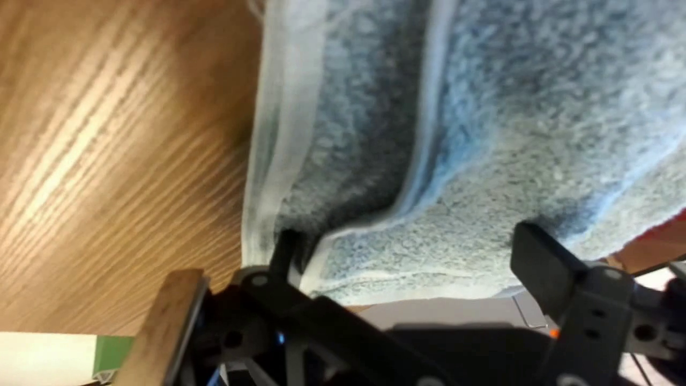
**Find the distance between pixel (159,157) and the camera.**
The depth of pixel (159,157) is 11.8 centimetres.

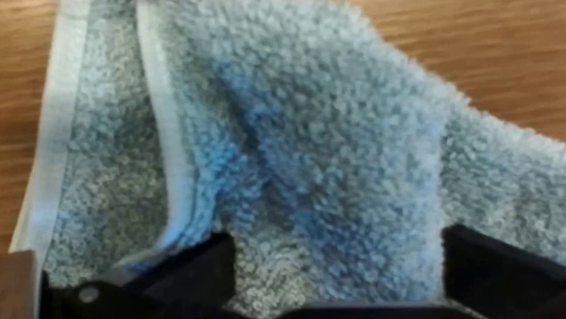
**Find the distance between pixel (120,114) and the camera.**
The depth of pixel (120,114) is 12.7 centimetres.

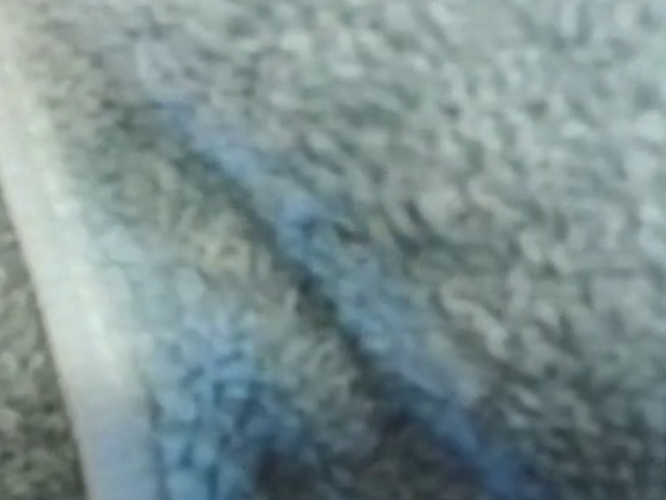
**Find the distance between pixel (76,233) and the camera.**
The depth of pixel (76,233) is 13.2 centimetres.

